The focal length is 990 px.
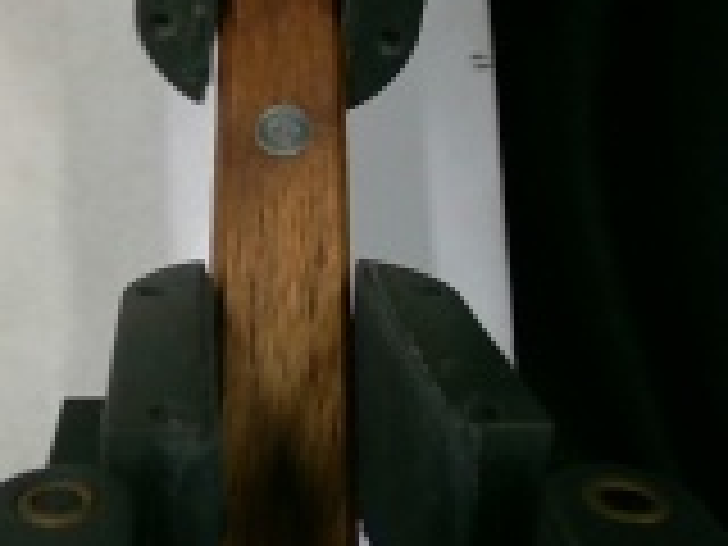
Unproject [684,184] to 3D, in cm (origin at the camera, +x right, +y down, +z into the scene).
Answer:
(5.9, -1.7, 19.9)

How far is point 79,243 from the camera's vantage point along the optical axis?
155 mm

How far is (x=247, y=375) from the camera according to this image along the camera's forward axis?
0.085 m

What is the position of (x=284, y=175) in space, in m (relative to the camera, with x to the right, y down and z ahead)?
(-0.007, -0.009, 0.089)

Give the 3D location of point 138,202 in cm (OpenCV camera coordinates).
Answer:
(-3.7, -1.1, 15.6)

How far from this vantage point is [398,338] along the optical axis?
80mm

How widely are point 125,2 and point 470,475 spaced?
118mm

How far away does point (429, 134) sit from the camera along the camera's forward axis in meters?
0.162

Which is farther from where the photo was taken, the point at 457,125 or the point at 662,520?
the point at 457,125

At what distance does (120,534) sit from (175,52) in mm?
69

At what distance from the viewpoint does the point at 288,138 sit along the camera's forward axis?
8.9 centimetres

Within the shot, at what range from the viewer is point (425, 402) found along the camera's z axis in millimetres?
73

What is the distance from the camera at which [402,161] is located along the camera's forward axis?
0.529ft

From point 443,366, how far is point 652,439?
13.6cm

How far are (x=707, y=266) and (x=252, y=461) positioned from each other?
0.447ft

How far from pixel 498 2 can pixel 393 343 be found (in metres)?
0.135

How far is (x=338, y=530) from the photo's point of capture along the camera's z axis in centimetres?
8.4

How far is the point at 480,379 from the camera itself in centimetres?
7.4
